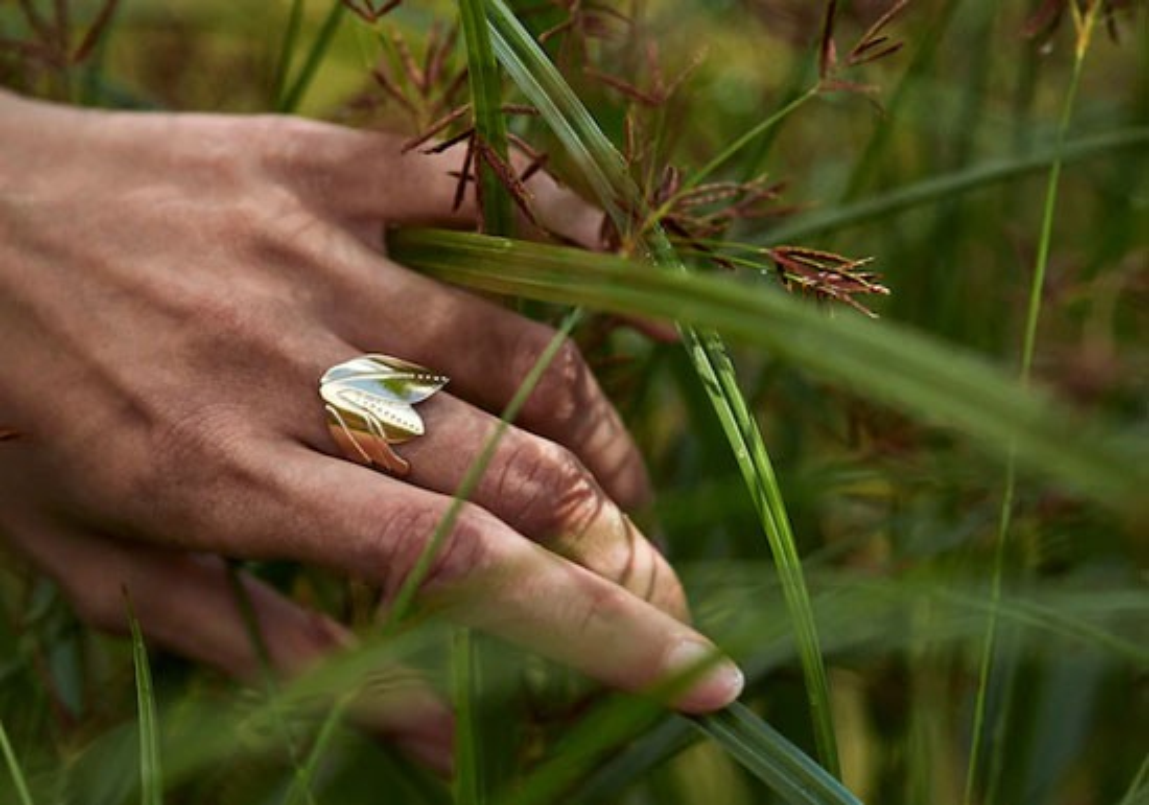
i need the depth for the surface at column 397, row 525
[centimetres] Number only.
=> 41.6
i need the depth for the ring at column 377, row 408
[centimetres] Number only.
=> 42.6
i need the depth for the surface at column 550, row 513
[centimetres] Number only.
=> 42.2
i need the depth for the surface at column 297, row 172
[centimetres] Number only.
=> 45.6
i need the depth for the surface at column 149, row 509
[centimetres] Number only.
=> 43.9
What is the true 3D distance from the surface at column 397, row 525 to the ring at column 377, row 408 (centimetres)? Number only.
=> 2.2
